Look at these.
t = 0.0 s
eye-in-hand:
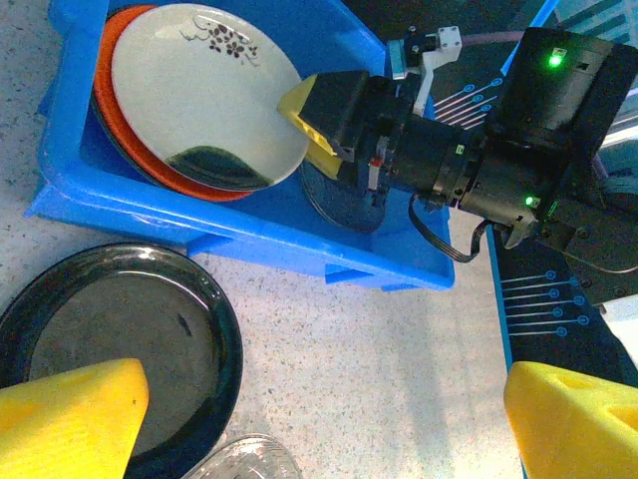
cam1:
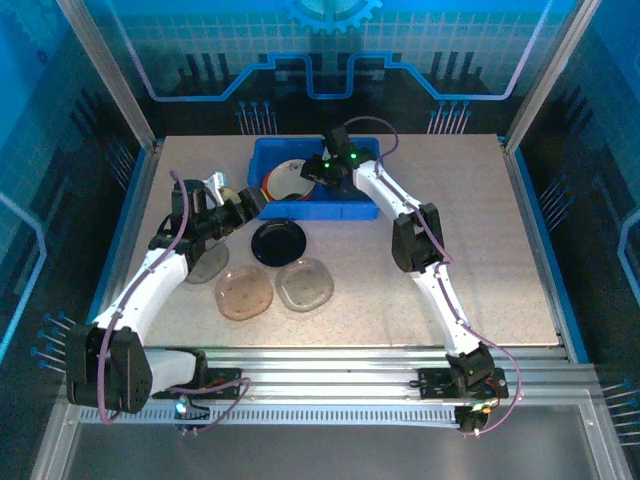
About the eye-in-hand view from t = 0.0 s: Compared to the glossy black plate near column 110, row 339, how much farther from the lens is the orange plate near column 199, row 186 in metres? about 0.037 metres
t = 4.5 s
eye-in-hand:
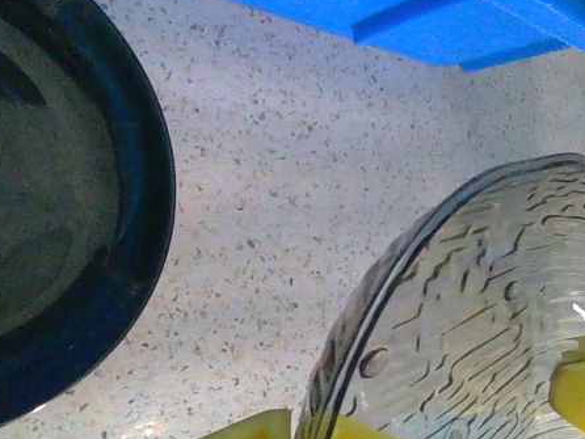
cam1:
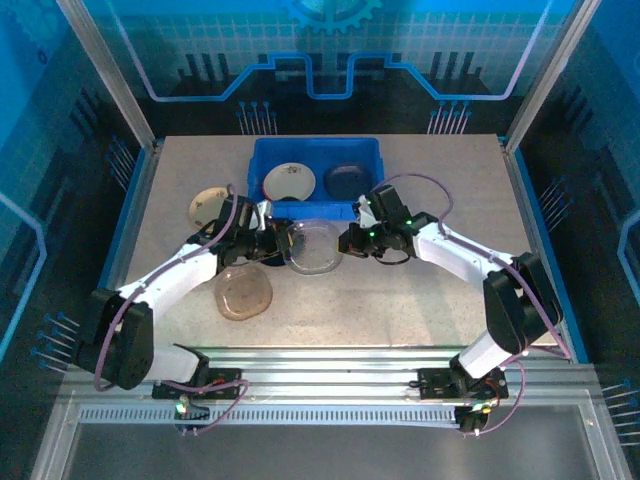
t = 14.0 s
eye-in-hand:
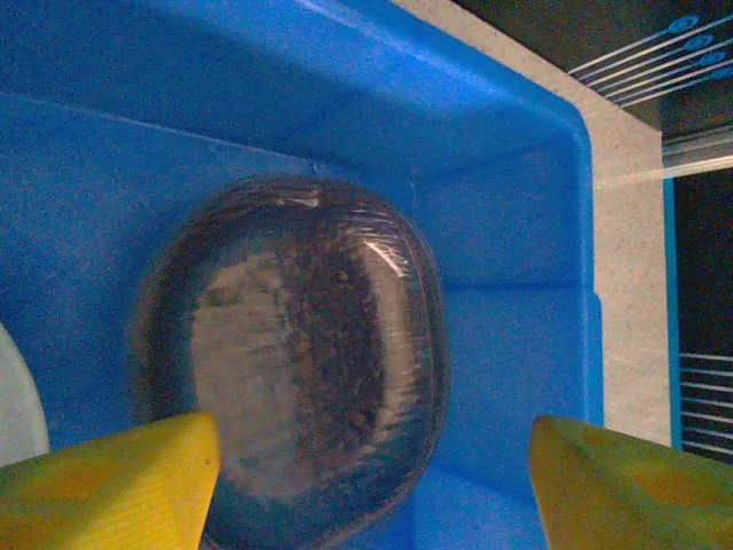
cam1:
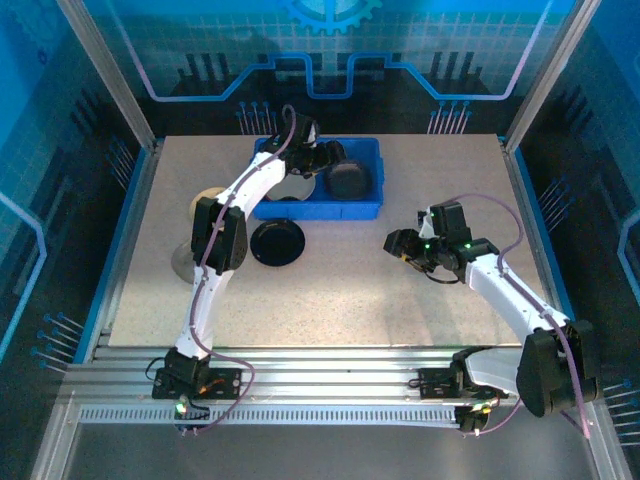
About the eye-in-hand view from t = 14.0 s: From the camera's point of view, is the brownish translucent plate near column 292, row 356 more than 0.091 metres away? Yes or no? yes
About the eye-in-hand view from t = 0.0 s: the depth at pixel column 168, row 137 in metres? about 0.269 metres
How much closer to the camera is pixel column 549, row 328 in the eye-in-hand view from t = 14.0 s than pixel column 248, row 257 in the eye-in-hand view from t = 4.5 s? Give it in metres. 0.034 metres
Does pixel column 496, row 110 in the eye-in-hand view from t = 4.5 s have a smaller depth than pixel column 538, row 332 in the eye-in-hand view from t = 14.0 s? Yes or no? no
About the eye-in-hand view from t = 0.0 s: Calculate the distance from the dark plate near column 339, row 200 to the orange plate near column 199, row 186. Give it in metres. about 0.184 metres
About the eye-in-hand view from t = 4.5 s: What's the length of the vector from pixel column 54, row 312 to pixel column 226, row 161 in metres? about 0.093 metres
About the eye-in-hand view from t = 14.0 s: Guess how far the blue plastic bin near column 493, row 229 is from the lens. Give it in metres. about 0.209 metres
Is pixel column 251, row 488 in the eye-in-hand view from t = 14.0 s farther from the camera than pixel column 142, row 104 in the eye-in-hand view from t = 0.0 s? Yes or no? no
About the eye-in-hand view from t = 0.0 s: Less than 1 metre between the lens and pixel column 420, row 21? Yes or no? yes
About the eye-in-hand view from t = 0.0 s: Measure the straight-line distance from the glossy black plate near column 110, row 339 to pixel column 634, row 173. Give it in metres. about 0.873 metres
